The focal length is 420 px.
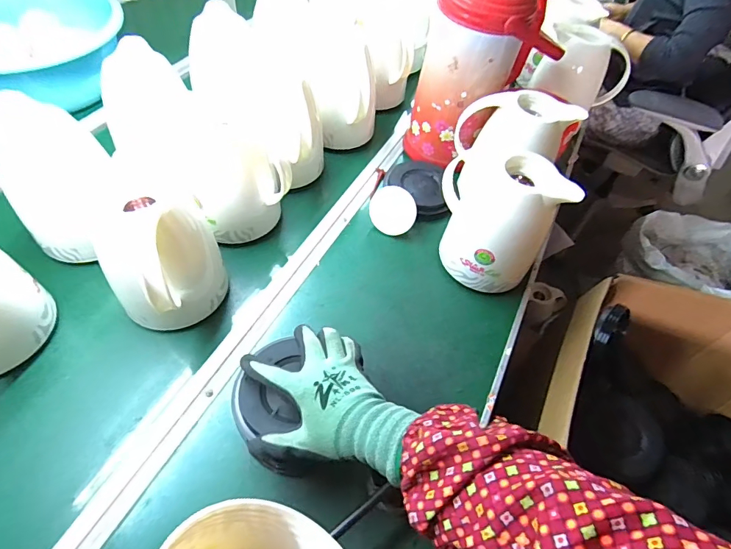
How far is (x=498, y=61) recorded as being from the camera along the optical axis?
74.2cm

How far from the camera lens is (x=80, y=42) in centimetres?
105.8

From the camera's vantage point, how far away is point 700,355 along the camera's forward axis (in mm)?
1014

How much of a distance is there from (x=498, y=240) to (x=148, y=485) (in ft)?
1.850

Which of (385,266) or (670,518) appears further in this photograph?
(385,266)

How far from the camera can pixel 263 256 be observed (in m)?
0.733

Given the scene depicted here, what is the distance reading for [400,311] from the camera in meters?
0.679

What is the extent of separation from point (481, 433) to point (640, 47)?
1.564m

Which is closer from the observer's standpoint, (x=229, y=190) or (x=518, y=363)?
(x=229, y=190)

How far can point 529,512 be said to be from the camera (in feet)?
0.909

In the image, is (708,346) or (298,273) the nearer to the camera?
(298,273)

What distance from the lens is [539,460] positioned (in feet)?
1.023

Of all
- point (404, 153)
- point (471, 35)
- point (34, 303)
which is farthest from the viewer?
point (404, 153)

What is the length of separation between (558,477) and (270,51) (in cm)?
84.0

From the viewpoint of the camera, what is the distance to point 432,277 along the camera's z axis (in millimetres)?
725

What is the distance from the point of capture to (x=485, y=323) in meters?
0.694

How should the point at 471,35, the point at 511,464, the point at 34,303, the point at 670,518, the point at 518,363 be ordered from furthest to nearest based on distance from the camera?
the point at 518,363 → the point at 471,35 → the point at 34,303 → the point at 511,464 → the point at 670,518

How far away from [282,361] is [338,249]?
0.303 meters

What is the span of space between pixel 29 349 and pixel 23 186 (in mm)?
225

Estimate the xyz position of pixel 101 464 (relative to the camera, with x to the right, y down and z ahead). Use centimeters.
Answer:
(-32.7, 23.5, 51.6)

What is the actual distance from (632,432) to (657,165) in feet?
5.293

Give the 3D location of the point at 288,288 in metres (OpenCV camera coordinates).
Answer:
(-0.127, 0.023, 0.691)

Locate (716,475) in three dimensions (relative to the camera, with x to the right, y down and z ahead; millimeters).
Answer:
(761, 434, 904)
